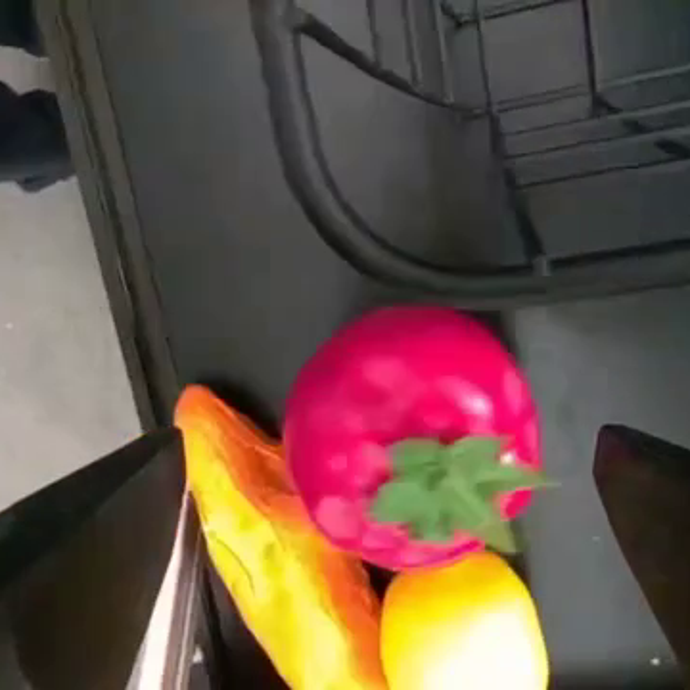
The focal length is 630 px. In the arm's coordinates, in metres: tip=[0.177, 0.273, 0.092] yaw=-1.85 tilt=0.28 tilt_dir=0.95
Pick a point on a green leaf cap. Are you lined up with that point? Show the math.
Green leaf cap: pixel (447, 487)
Spot straight below the gripper: (433, 379)
Gap right in the image ≈ 0.006 m
Gap up in the image ≈ -0.023 m
Image right, in the arm's axes = (cos(yaw), sin(yaw)) = (cos(-1.85), sin(-1.85)) = (-0.276, -0.961)
Image up, in the arm's axes = (-sin(yaw), cos(yaw)) = (0.961, -0.276)
Move = gap right · image right + gap up · image up = 0.006 · (-0.276, -0.961) + (-0.023) · (0.961, -0.276) = (-0.024, 0.001) m
Target = tip + move = (0.177, 0.273) + (-0.024, 0.001) = (0.153, 0.274) m
Length of the move = √((-0.024)² + 0.001²) = 0.024 m
Lined up (within 0.02 m)? 0.024 ≥ 0.02, so no
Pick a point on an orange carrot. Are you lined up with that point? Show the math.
Orange carrot: pixel (265, 558)
Spot straight below the gripper: (433, 379)
Gap right in the image ≈ -0.053 m
Gap up in the image ≈ -0.070 m
Image right, in the arm's axes = (cos(yaw), sin(yaw)) = (cos(-1.85), sin(-1.85)) = (-0.276, -0.961)
Image up, in the arm's axes = (-sin(yaw), cos(yaw)) = (0.961, -0.276)
Move = gap right · image right + gap up · image up = -0.053 · (-0.276, -0.961) + (-0.070) · (0.961, -0.276) = (-0.053, 0.070) m
Target = tip + move = (0.177, 0.273) + (-0.053, 0.070) = (0.124, 0.343) m
Length of the move = √((-0.053)² + 0.070²) = 0.088 m
Lined up (within 0.02 m)? 0.088 ≥ 0.02, so no
